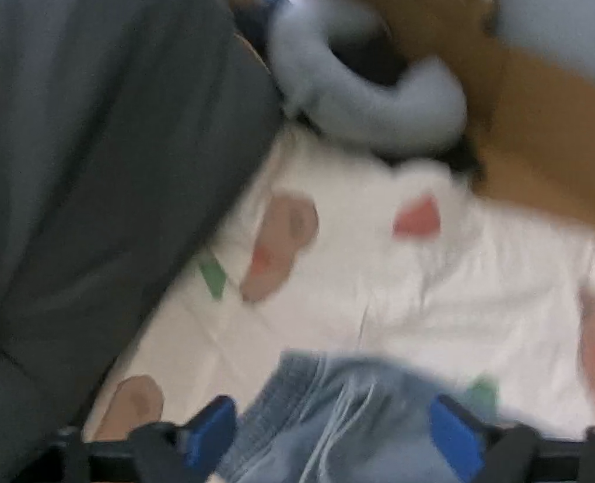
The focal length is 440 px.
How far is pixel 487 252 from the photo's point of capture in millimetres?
561

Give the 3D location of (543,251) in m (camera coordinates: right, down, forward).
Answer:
(0.358, 0.006, 0.554)

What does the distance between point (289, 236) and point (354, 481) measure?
0.313 m

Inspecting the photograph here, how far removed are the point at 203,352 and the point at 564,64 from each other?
0.661 meters

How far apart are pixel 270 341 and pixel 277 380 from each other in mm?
96

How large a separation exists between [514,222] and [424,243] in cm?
16.8

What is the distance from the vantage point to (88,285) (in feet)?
1.429

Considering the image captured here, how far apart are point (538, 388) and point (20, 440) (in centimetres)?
62.5

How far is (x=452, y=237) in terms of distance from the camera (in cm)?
56.0

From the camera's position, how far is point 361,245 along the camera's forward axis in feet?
1.793

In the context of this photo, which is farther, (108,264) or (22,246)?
(108,264)

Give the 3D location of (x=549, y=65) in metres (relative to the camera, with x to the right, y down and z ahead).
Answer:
(0.372, -0.283, 0.535)

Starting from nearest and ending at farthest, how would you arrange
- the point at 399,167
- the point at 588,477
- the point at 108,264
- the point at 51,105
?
the point at 588,477 → the point at 51,105 → the point at 108,264 → the point at 399,167

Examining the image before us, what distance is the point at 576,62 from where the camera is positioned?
0.514 meters

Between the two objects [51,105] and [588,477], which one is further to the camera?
[51,105]

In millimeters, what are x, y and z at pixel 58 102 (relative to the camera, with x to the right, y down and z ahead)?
(-224, -136, 344)

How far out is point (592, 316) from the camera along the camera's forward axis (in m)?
0.490

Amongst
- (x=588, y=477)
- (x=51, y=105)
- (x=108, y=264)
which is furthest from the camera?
(x=108, y=264)

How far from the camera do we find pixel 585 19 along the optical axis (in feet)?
1.509

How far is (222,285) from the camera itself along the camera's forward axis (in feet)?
1.838

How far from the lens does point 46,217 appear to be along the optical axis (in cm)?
37.4

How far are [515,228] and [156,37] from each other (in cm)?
54.2

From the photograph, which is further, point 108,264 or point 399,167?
point 399,167
